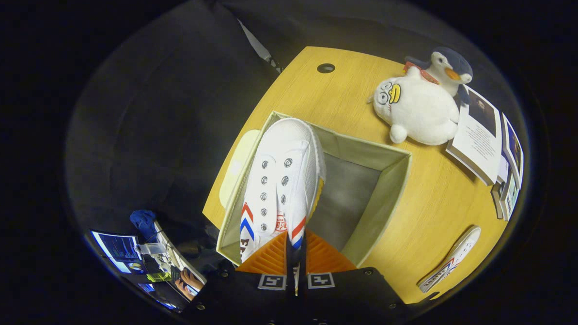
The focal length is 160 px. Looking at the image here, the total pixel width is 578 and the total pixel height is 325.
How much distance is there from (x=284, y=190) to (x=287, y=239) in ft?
0.15

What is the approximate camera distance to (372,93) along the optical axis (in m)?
0.34

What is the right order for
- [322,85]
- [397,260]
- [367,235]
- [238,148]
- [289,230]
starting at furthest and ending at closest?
[238,148]
[322,85]
[397,260]
[367,235]
[289,230]

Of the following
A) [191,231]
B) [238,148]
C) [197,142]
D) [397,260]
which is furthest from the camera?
[191,231]

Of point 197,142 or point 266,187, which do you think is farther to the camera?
point 197,142

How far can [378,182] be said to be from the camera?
28.3 cm

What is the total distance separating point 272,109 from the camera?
1.511 feet

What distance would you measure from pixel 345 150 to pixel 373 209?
0.12 meters

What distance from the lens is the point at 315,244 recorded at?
107mm

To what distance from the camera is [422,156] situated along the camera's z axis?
0.27 metres

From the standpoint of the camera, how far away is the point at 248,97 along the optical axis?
835 mm

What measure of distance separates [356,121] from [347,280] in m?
0.37

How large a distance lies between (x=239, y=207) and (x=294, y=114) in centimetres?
31.7

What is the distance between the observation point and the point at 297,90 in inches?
17.36

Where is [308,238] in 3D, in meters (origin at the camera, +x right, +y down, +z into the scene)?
(0.015, 0.071, 0.115)

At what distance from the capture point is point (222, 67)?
59.1 cm

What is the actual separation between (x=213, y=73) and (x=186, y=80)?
138 millimetres

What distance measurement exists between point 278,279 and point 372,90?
47.0 cm

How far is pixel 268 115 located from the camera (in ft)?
1.51

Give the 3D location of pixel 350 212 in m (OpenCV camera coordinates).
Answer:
(0.130, 0.122, 0.303)

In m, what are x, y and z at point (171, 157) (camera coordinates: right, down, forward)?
(-0.596, -0.036, 0.644)

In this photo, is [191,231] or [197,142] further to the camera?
[191,231]

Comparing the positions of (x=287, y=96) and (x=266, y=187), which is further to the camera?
(x=287, y=96)
